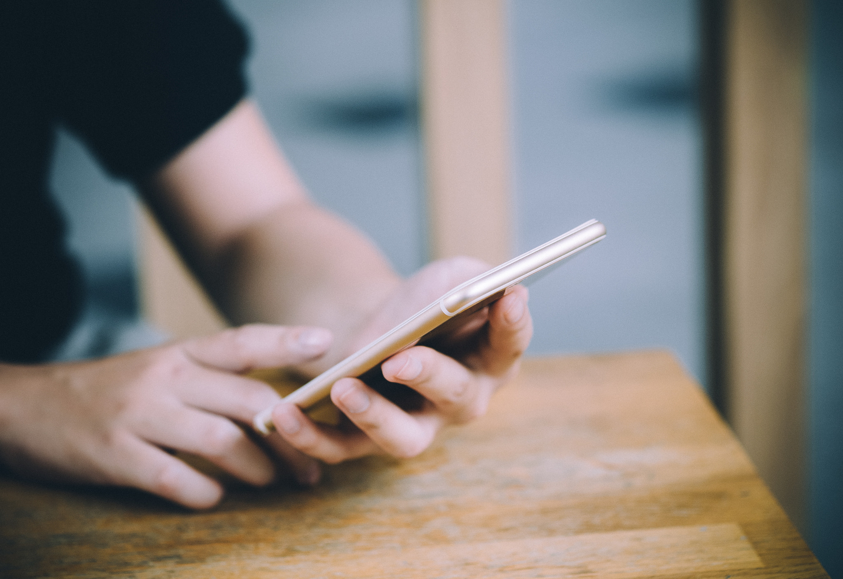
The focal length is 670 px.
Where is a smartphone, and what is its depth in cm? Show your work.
Pixel: (443, 315)
Endpoints: (253, 424), (602, 224)
Apparent size = √((602 - 253)² + (424 - 224)²) = 402 px
Physical size ≈ 15.0 cm
Distance = focal length × physical size / apparent size = 670 × 15.0 / 402 = 25.0 cm
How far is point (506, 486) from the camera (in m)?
0.35
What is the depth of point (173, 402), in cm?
33.3
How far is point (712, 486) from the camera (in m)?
0.34
